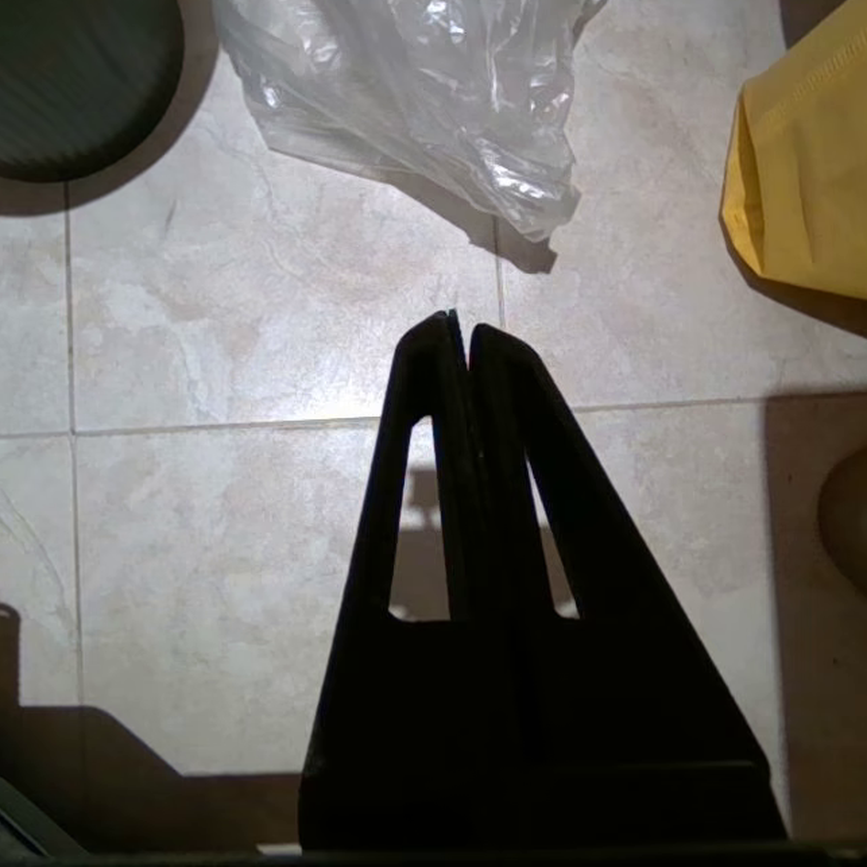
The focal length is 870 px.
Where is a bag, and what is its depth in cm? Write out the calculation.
Location: (405, 6)
Edges: (236, 68), (569, 68)
Apparent span = 569 - 236 = 333 px
Physical span ≈ 21.6 cm
Distance = focal length · physical span / apparent span = 870 · 21.6 / 333 = 56.4 cm
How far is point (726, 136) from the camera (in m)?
0.602
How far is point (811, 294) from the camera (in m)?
0.601
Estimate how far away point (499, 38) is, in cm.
50.8
